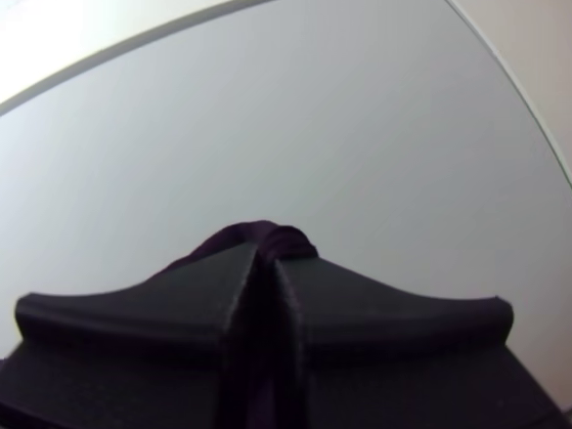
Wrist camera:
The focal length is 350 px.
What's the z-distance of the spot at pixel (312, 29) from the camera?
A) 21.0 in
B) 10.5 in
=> A
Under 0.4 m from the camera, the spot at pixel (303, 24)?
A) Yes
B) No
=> B
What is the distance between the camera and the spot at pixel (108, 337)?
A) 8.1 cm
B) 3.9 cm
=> B
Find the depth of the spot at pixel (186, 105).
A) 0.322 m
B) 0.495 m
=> B
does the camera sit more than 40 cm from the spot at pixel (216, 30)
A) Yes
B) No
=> A
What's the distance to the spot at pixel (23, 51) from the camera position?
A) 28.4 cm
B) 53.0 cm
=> B
